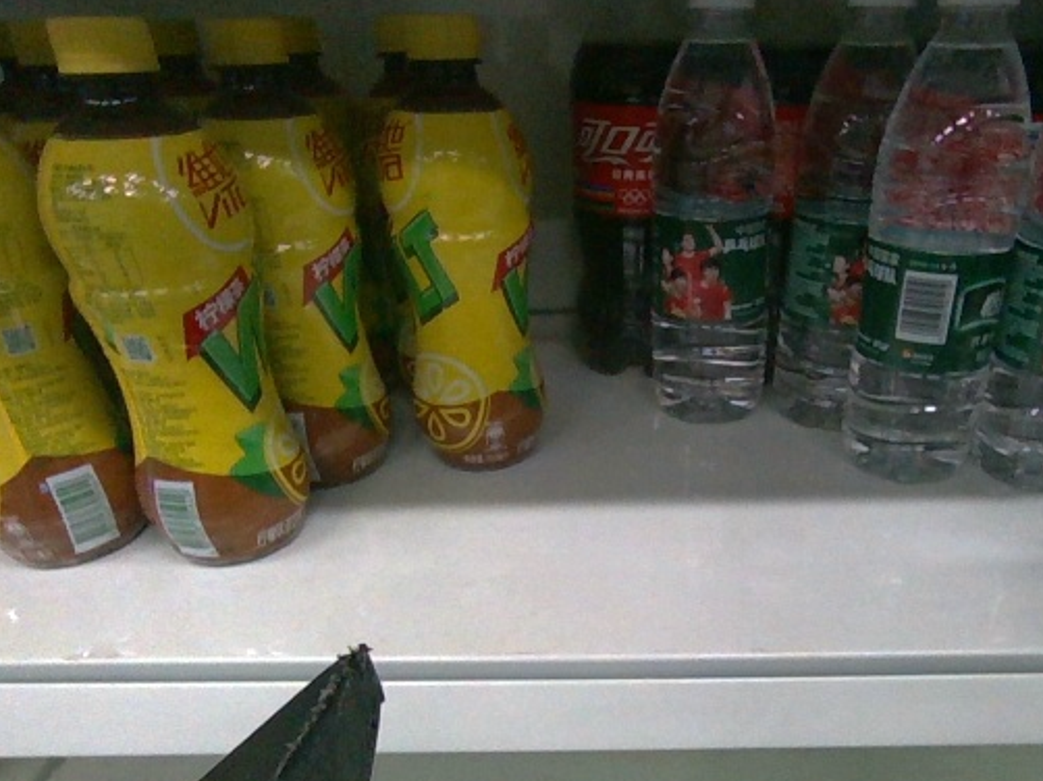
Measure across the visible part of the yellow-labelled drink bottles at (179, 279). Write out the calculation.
Real size ~ 6.1 cm
Edges: (82, 314), (253, 254)
Size in pixels = sqrt((253 - 82)**2 + (314 - 254)**2) = 181 px
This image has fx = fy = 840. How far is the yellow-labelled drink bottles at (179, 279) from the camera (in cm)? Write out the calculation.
Distance from the camera = focal length * real size / size in pixels = 840 * 6.1 / 181 = 28.3 cm
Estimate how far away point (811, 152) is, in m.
0.407
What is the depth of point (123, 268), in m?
0.279
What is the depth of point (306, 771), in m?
0.079
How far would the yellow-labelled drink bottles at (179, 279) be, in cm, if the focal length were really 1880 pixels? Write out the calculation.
Distance from the camera = focal length * real size / size in pixels = 1880 * 6.1 / 181 = 63.4 cm
